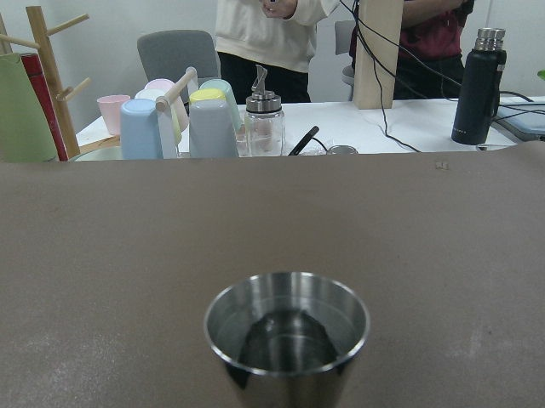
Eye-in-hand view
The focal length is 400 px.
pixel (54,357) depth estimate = 10 in
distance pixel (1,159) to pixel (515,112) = 42 in
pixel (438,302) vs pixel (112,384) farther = Pixel (438,302)
